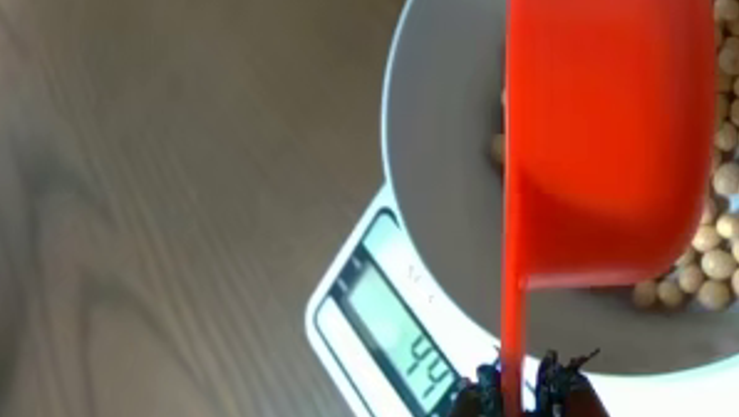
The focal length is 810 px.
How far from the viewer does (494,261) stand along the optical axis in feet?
0.619

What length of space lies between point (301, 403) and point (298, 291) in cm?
4.2

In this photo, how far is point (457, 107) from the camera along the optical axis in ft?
0.662

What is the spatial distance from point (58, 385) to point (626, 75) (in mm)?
389

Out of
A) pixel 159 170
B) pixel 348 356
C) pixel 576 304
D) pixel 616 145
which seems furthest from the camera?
pixel 159 170

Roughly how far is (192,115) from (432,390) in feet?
0.636

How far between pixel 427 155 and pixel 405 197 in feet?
0.045

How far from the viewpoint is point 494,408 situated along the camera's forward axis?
0.089m

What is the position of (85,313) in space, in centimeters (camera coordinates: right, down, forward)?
(-13.4, 5.0, 42.0)

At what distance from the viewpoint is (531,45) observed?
3.93 inches

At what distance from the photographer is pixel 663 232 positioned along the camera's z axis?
0.101 metres

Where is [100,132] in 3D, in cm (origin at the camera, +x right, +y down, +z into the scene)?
(-13.4, -3.9, 43.6)

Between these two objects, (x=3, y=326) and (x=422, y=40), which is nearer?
(x=422, y=40)

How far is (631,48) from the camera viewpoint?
9.9 centimetres

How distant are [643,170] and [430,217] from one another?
93mm

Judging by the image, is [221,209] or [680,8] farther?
[221,209]

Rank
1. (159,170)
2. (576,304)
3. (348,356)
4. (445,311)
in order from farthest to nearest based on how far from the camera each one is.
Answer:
(159,170), (348,356), (445,311), (576,304)

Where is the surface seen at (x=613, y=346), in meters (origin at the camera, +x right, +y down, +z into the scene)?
(0.052, 0.029, 0.166)

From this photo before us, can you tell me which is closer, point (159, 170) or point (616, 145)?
point (616, 145)

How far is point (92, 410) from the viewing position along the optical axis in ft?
1.329

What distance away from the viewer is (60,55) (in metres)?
0.474

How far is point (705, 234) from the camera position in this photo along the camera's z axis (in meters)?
0.175

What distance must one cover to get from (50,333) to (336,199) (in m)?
0.199
